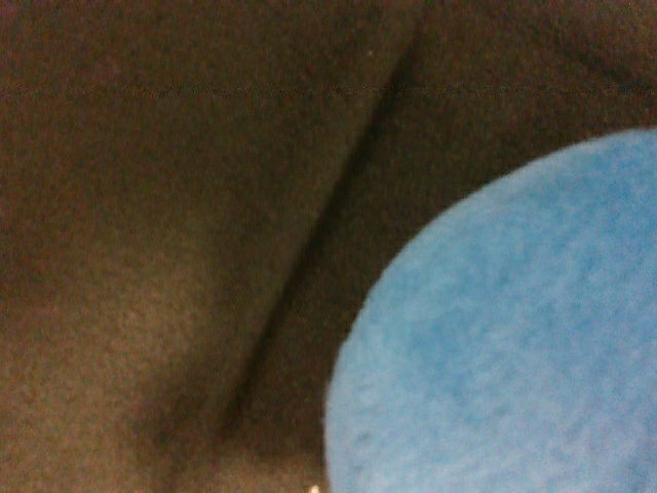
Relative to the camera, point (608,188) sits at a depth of 0.068 metres.
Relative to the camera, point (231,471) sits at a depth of 0.115 metres.
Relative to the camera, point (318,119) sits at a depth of 0.115 metres.
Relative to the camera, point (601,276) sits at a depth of 0.061 metres.
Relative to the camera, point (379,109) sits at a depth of 0.115 metres.
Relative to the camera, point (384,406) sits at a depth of 0.069 metres.
